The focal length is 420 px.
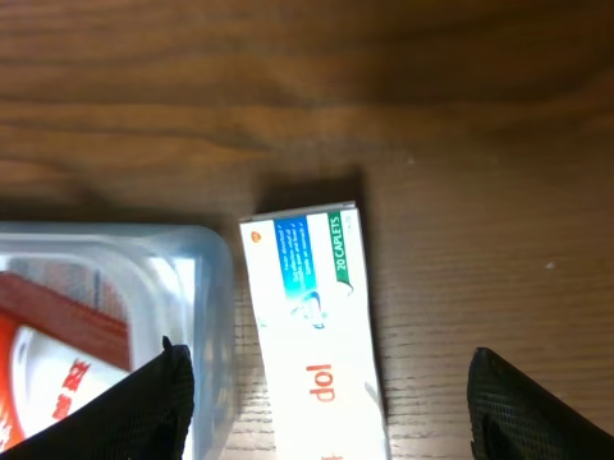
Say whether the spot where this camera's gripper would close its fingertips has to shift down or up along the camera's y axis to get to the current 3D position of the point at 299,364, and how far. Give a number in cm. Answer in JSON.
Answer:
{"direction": "down", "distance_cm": 2.5}

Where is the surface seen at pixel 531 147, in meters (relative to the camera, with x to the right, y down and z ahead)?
(0.102, -0.037, 0.181)

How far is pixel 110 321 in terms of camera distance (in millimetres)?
178

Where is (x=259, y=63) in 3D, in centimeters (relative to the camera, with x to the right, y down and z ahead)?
(-2.2, -7.8, 19.4)

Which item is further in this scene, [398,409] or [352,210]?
[398,409]

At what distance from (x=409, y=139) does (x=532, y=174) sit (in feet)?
0.190

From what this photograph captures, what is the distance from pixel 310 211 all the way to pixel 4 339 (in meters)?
0.124

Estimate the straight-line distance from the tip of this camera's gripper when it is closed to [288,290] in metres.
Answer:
0.086

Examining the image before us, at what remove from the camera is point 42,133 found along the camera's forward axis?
0.214 metres

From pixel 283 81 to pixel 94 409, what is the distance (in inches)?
6.39

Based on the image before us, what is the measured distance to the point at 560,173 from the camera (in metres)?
0.181

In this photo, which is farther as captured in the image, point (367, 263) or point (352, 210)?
point (367, 263)

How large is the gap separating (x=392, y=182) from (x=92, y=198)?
149mm

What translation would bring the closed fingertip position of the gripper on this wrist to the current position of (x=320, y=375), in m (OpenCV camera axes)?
(0.001, 0.029, 0.088)

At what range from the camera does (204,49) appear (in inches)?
7.77

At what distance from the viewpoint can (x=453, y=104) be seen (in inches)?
7.25

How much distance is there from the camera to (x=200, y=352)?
184mm

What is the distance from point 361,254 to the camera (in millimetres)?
173

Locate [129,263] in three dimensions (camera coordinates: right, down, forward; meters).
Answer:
(-0.076, 0.015, 0.183)

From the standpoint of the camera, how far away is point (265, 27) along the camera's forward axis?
19.2cm

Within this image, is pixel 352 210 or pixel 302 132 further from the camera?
pixel 302 132

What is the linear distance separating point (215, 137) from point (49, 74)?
8.9cm

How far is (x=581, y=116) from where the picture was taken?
177 mm

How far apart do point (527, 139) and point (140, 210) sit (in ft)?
0.616

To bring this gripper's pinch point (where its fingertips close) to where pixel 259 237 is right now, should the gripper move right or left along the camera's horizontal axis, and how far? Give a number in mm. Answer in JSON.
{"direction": "left", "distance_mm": 25}
